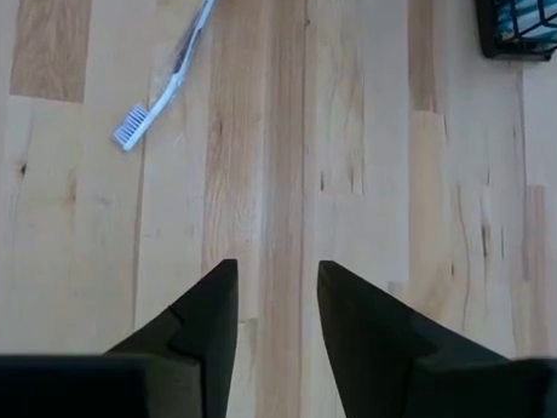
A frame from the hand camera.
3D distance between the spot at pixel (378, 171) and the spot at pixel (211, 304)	282 millimeters.
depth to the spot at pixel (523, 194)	392 millimeters.
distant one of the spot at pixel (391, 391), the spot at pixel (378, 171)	The spot at pixel (378, 171).
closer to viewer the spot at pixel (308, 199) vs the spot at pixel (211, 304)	The spot at pixel (211, 304).
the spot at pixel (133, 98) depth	270 millimeters.
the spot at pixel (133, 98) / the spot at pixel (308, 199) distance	150 millimeters.
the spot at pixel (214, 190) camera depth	286 millimeters.
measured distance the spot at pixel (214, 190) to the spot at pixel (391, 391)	234 millimeters.
